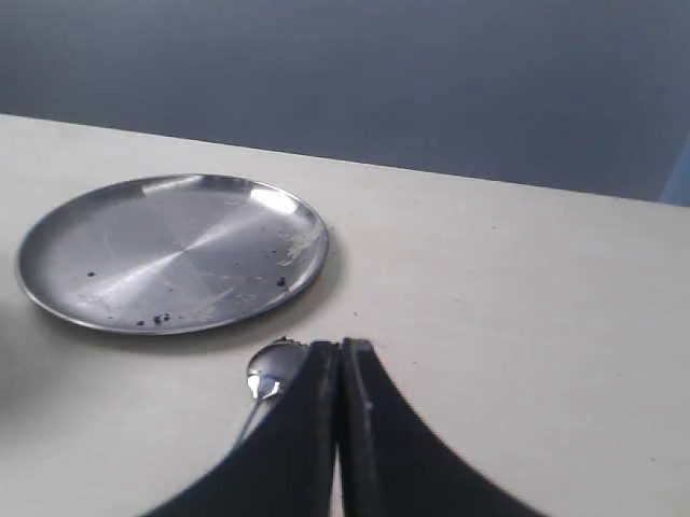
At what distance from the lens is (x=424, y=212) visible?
57.0cm

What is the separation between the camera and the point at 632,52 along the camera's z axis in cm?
77.6

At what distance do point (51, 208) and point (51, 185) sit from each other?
0.051 metres

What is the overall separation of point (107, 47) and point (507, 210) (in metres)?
0.737

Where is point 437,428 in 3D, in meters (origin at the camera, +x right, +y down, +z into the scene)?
(0.059, 0.120, 0.334)

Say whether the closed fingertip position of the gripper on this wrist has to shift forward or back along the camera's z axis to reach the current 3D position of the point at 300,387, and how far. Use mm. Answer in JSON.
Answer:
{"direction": "back", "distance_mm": 27}

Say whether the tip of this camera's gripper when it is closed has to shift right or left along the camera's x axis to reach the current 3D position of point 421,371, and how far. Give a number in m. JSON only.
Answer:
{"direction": "right", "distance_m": 0.055}

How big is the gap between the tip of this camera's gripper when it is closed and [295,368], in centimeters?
24.3

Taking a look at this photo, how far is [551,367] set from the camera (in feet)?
1.274

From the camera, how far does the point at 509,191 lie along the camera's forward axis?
0.629 meters

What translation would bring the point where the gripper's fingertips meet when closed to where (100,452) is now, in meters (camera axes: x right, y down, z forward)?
(-0.135, 0.090, 0.180)

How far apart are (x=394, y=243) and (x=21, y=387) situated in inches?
12.54

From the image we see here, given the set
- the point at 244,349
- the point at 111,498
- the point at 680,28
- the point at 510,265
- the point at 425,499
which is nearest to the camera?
the point at 425,499

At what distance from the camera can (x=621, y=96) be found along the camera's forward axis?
811mm

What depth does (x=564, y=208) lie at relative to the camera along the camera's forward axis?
602 millimetres

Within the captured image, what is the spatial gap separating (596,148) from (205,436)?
2.545ft

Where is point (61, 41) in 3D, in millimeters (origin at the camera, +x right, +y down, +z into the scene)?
(-488, -338, 930)

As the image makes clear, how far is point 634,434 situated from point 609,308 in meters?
0.135

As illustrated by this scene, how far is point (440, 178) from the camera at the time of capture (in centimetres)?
64.5

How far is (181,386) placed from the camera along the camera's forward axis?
0.345m

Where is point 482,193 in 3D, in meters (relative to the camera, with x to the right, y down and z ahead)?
(0.162, -0.050, 0.620)

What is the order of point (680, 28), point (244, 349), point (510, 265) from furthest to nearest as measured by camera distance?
point (680, 28) → point (510, 265) → point (244, 349)

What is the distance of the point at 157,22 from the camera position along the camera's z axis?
34.77 inches

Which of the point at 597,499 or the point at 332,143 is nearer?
the point at 597,499

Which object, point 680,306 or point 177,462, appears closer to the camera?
point 177,462

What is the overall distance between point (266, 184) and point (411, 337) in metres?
0.234

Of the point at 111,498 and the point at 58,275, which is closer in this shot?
the point at 111,498
